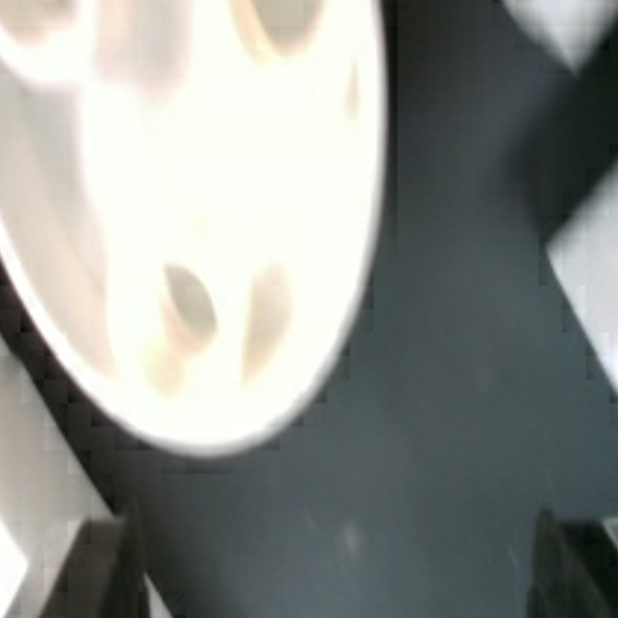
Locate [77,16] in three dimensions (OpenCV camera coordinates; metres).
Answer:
(-0.063, -0.045, 0.127)

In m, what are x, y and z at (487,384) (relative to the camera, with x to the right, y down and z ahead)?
(0.058, 0.014, 0.152)

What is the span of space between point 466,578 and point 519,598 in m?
0.020

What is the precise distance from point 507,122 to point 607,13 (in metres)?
0.028

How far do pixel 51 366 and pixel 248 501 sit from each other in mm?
75

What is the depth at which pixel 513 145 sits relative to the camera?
133 mm

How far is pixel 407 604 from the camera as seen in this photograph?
177 millimetres

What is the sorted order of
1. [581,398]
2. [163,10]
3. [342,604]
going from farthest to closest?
[342,604], [581,398], [163,10]

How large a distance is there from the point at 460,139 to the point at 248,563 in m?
0.116

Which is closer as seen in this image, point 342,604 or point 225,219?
point 225,219

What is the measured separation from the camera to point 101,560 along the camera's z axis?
0.072 m

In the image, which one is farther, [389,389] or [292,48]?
[389,389]

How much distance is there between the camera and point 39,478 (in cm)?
15.8

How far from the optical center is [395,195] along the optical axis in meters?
0.139

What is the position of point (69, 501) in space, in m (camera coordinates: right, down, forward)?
(-0.085, 0.038, 0.165)

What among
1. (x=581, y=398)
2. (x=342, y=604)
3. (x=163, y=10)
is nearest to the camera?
(x=163, y=10)

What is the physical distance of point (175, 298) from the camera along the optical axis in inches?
5.95

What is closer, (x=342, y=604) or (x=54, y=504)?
(x=54, y=504)

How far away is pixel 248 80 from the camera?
132 mm

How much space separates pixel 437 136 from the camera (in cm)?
13.4

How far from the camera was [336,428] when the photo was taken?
0.529ft

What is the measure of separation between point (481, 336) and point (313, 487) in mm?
65

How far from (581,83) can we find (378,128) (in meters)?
0.055
